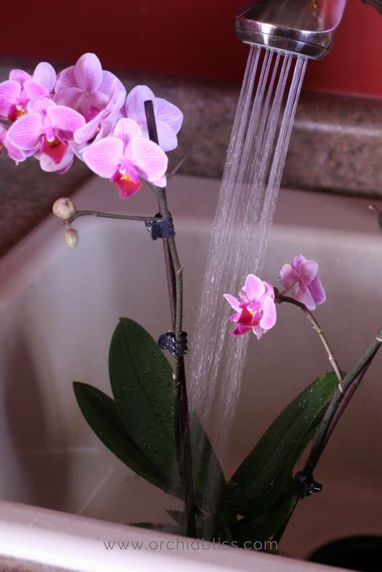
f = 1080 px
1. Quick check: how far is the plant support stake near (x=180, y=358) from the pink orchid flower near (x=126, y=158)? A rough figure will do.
roughly 16 cm
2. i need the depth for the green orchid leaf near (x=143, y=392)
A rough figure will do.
roughly 87 cm
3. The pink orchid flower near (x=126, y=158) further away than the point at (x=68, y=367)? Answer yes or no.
no
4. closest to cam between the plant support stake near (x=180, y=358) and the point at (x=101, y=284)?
the plant support stake near (x=180, y=358)
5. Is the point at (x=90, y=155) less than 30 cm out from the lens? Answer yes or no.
no
